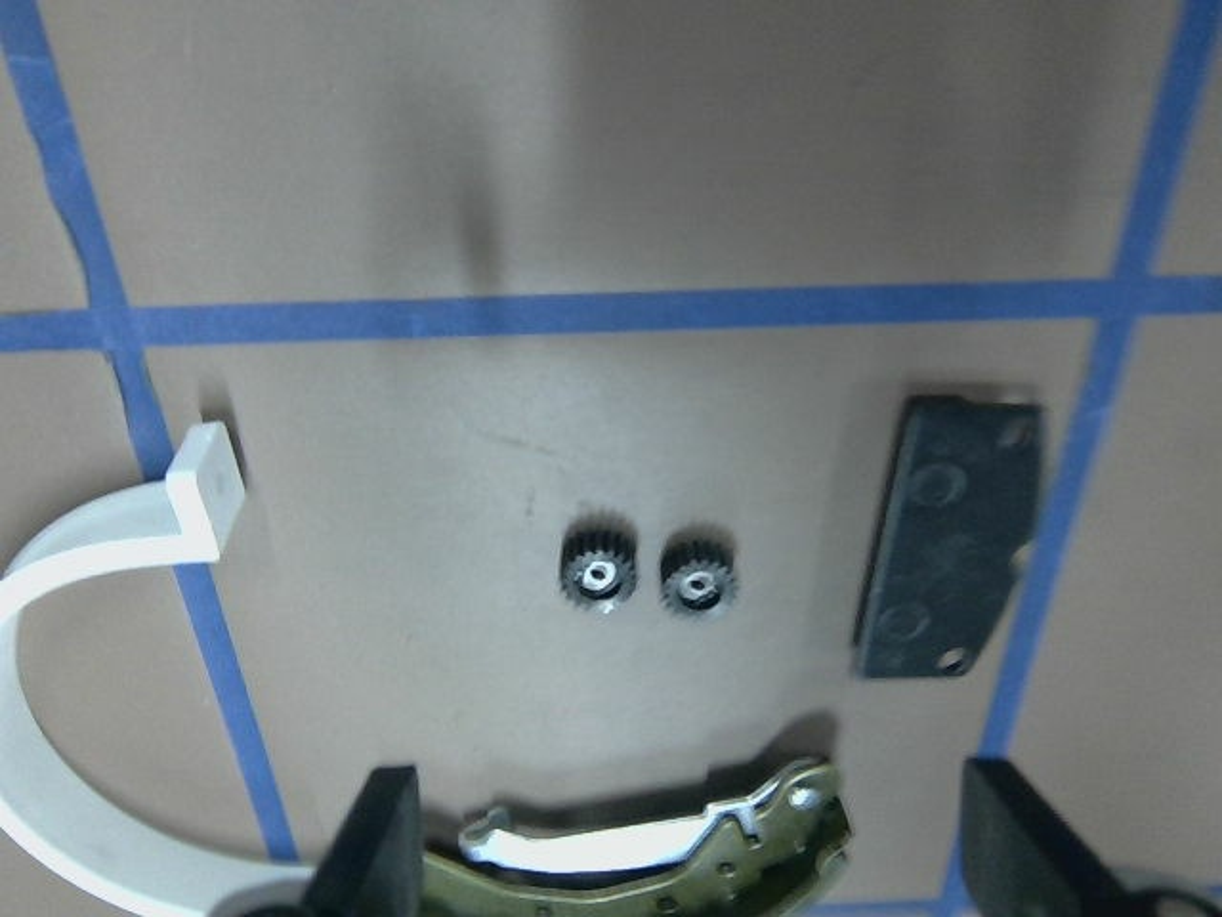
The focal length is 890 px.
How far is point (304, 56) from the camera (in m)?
0.182
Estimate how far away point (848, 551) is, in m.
0.251
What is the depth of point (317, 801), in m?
0.292
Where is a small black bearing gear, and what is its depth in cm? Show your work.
Pixel: (596, 558)
Edge pixels: (560, 571), (634, 571)
Apparent size = 634 - 560 = 74 px
Physical size: about 2.1 cm
Depth = focal length * physical size / apparent size = 890 * 2.1 / 74 = 25.3 cm
